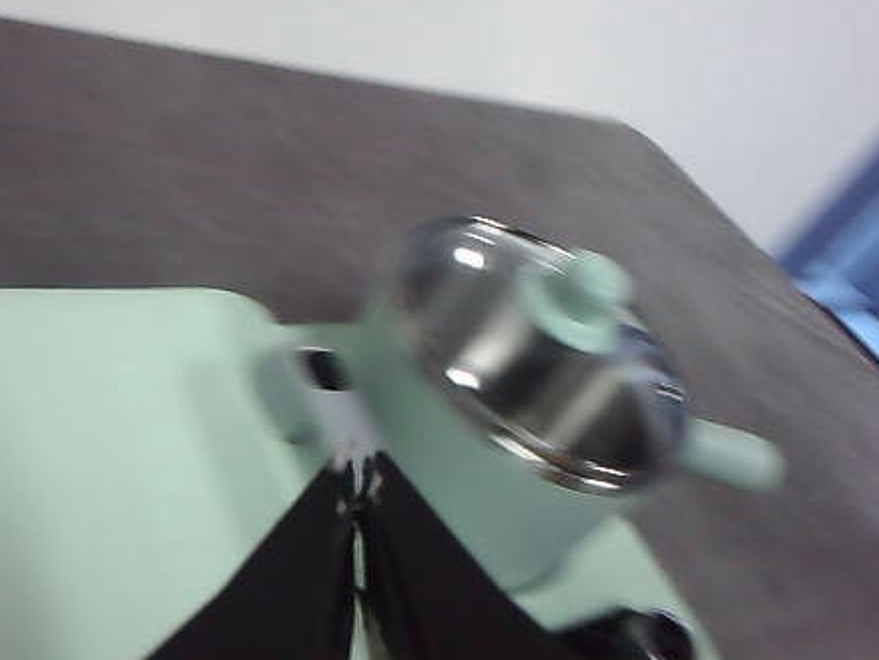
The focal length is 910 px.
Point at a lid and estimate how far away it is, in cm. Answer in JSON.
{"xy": [518, 325], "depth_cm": 40.6}
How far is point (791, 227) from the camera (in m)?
1.531
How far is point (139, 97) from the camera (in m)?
0.696
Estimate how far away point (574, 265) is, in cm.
39.6
